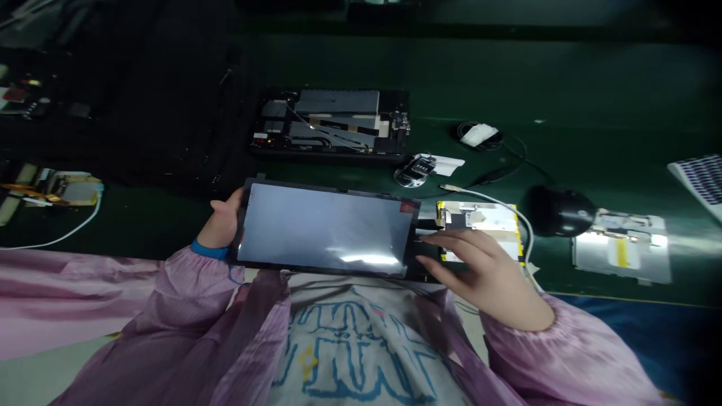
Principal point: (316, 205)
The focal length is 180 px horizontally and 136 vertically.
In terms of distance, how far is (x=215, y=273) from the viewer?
243mm

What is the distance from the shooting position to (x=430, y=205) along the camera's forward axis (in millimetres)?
313

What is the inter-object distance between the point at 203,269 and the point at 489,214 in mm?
448

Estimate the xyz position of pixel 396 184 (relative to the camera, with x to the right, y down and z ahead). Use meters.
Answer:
(0.144, -0.050, 0.329)

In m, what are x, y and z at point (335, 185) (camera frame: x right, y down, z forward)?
(0.033, -0.049, 0.334)

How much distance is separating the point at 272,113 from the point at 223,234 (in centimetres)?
26.9

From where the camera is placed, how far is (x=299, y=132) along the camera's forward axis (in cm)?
29.6

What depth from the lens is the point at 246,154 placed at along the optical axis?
294 mm

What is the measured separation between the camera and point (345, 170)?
315mm

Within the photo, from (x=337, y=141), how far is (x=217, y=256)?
282mm

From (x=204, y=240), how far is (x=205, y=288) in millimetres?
82

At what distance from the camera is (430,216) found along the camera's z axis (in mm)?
307

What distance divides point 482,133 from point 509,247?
257 mm

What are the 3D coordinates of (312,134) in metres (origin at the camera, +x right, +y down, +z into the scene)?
(-0.007, -0.154, 0.294)

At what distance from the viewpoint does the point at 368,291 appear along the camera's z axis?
0.315m

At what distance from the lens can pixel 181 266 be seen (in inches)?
9.15

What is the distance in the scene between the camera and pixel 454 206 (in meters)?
0.306
